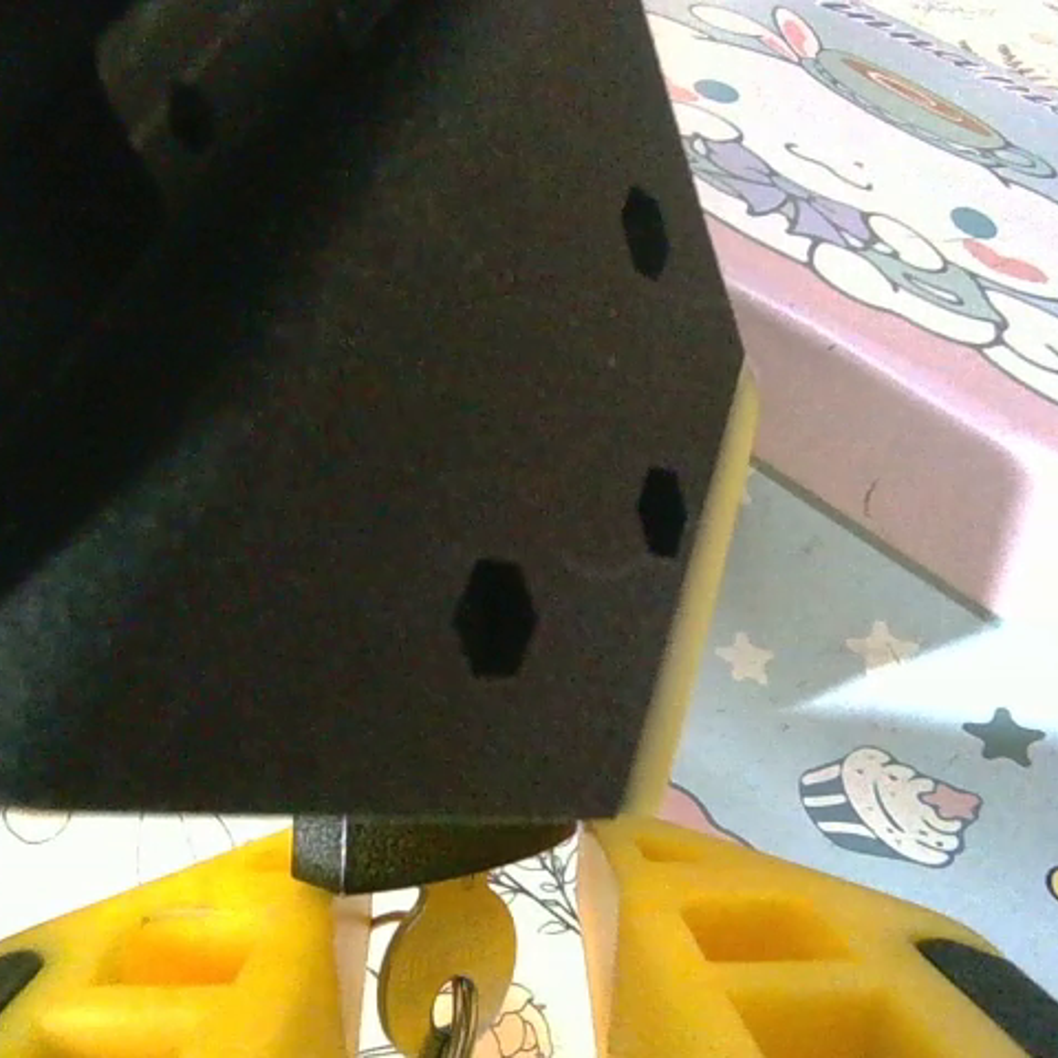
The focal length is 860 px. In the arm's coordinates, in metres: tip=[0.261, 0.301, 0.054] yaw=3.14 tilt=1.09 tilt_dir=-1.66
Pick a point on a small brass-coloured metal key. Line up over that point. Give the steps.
Small brass-coloured metal key: at (444, 959)
Spot straight below the gripper: (478, 856)
Offset right in the picture ≈ -0.004 m
Offset up in the picture ≈ -0.011 m
Picture right, in the arm's axes = (cos(yaw), sin(yaw)) = (cos(3.14), sin(3.14)) = (-1.000, 0.002)
Picture up, in the arm's axes = (-sin(yaw), cos(yaw)) = (-0.002, -1.000)
Move = offset right · picture right + offset up · picture up = -0.004 · (-1.000, 0.002) + (-0.011) · (-0.002, -1.000) = (0.004, 0.011) m
Target = tip + move = (0.261, 0.301) + (0.004, 0.011) = (0.265, 0.312) m
Distance to move = √(0.004² + 0.011²) = 0.012 m
Lined up before moving (within 0.02 m)? 0.012 < 0.02, so yes
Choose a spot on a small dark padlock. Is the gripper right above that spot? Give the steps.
Small dark padlock: at (419, 847)
Spot straight below the gripper: (478, 856)
Offset right in the picture ≈ -0.009 m
Offset up in the picture ≈ -0.005 m
Picture right, in the arm's axes = (cos(yaw), sin(yaw)) = (cos(3.14), sin(3.14)) = (-1.000, 0.002)
Picture up, in the arm's axes = (-sin(yaw), cos(yaw)) = (-0.002, -1.000)
Move = offset right · picture right + offset up · picture up = -0.009 · (-1.000, 0.002) + (-0.005) · (-0.002, -1.000) = (0.009, 0.005) m
Target = tip + move = (0.261, 0.301) + (0.009, 0.005) = (0.270, 0.306) m
Distance to move = √(0.009² + 0.005²) = 0.010 m
Lined up (within 0.02 m)? 0.010 < 0.02, so yes
